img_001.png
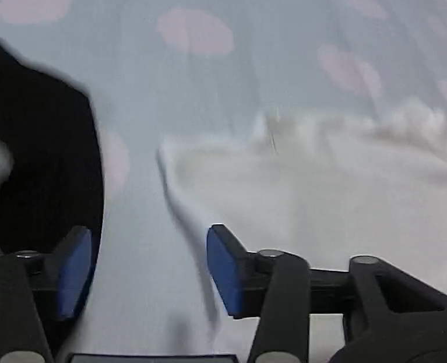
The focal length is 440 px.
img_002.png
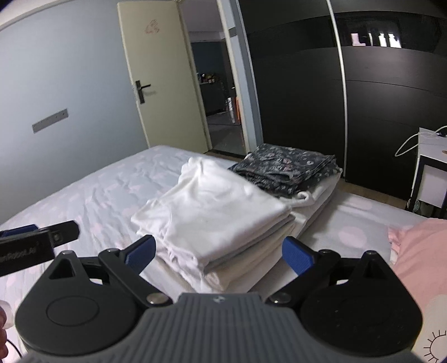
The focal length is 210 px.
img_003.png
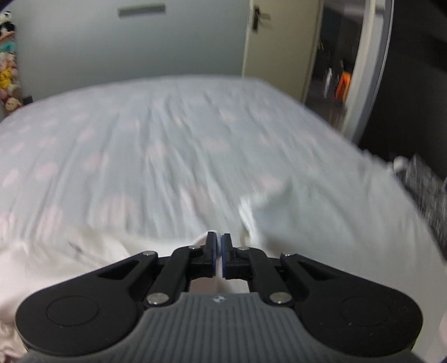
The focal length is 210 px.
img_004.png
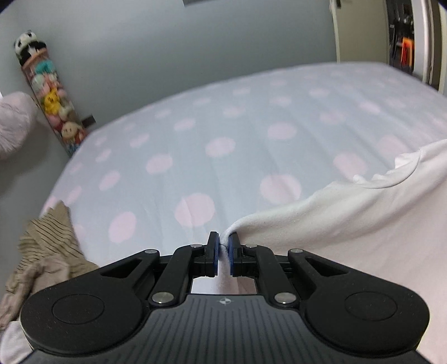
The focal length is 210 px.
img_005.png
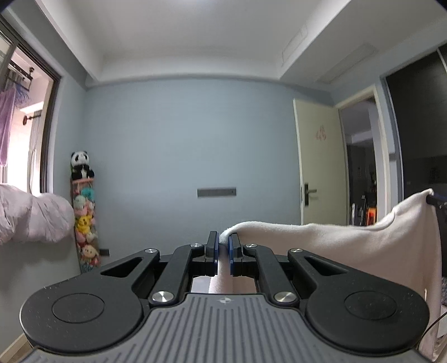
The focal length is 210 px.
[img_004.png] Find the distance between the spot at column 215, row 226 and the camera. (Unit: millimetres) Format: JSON {"answer_mm": 298}
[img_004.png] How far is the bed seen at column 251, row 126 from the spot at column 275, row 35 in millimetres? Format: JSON {"answer_mm": 1347}
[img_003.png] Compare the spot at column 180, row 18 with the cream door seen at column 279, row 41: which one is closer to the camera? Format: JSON {"answer": "spot at column 180, row 18"}
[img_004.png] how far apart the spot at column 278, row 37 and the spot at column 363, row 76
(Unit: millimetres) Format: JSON {"answer_mm": 1025}
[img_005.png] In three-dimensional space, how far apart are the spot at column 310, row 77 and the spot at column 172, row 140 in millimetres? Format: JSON {"answer_mm": 1846}
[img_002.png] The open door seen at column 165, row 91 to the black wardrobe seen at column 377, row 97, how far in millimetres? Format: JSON {"answer_mm": 1997}
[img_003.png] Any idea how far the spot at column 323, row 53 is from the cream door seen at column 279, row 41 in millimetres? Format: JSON {"answer_mm": 1975}
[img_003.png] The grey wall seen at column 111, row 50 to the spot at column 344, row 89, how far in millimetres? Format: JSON {"answer_mm": 3072}
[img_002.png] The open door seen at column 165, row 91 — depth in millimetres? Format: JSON {"answer_mm": 2049}
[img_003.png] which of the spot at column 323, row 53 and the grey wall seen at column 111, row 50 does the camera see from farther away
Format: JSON {"answer": "spot at column 323, row 53"}
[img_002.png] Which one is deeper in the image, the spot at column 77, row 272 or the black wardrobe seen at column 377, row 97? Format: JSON {"answer": "black wardrobe seen at column 377, row 97"}
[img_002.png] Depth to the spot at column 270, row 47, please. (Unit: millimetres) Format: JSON {"answer_mm": 1398}
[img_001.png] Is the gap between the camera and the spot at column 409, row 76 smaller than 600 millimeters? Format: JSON {"answer": true}
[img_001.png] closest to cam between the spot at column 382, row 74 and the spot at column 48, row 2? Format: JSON {"answer": "spot at column 48, row 2"}
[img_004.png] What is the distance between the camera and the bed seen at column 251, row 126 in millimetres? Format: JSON {"answer_mm": 471}
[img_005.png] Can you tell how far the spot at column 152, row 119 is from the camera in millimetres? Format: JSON {"answer_mm": 2096}
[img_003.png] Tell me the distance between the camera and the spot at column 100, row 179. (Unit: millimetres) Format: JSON {"answer_mm": 379}
